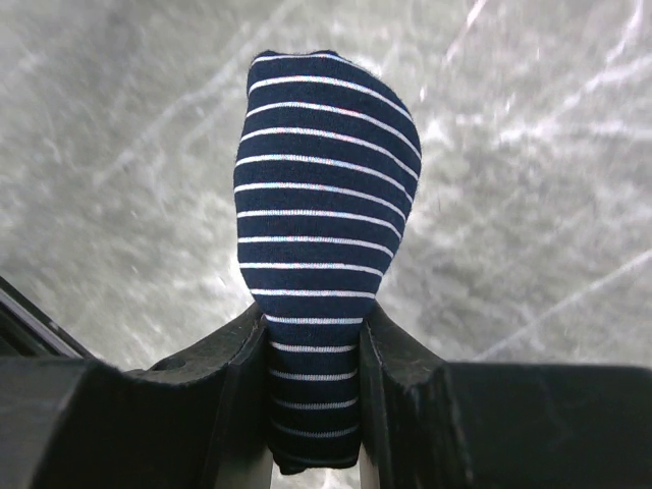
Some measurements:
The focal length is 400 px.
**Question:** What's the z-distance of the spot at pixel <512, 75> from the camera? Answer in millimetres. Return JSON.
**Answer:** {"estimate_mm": 266}

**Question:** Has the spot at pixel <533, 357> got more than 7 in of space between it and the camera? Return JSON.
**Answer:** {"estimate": true}

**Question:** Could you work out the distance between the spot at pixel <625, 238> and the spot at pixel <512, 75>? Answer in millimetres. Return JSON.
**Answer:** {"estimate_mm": 127}

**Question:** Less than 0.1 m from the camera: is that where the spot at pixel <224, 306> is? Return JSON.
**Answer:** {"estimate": false}

